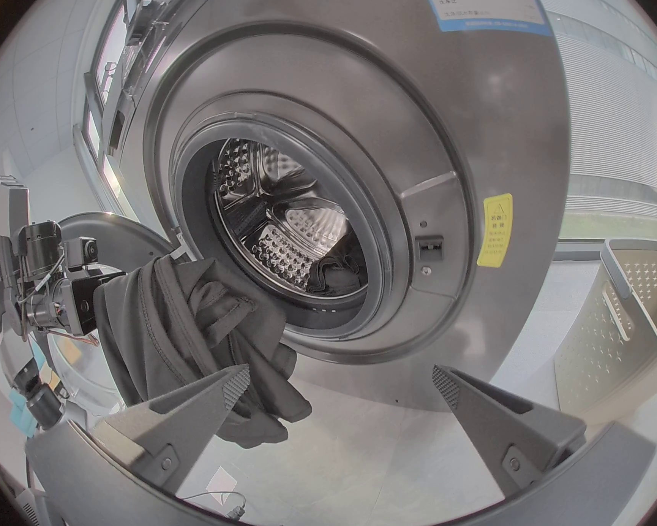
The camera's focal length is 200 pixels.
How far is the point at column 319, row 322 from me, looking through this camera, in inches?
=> approximately 13 inches
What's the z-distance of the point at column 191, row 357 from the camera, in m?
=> approximately 0.15 metres
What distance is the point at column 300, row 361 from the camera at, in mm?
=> approximately 422 millimetres
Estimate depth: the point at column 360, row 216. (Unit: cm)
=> approximately 15 centimetres
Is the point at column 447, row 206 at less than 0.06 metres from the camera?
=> no
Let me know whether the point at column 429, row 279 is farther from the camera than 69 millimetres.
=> yes
